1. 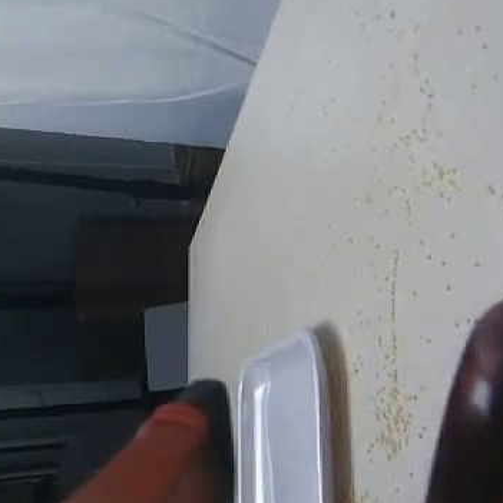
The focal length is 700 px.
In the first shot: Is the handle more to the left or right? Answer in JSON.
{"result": "right"}
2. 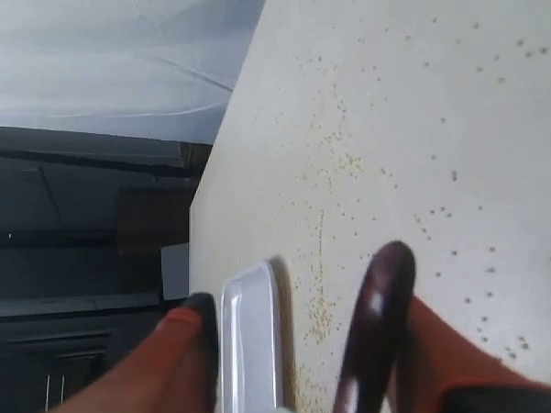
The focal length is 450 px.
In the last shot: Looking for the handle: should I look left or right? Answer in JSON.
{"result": "right"}
